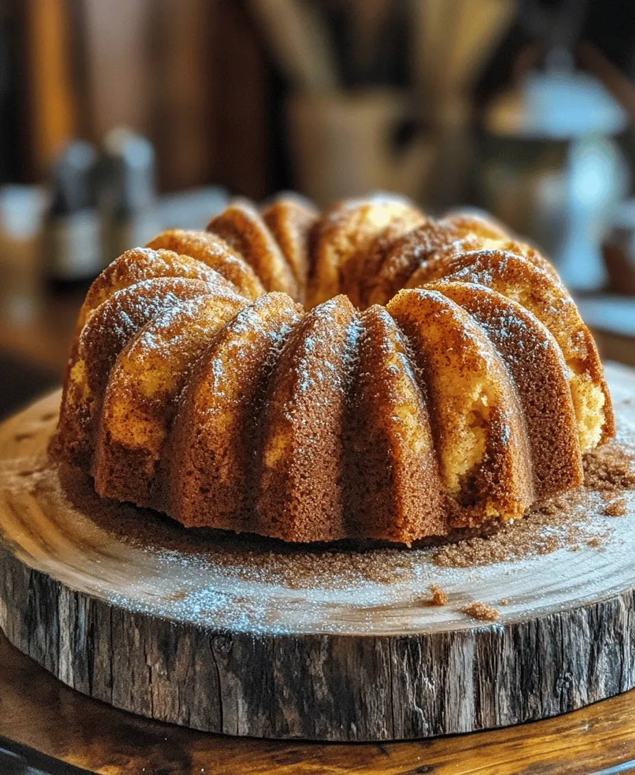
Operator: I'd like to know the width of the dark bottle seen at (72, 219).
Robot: 43 mm
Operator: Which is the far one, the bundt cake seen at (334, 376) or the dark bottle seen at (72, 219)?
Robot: the dark bottle
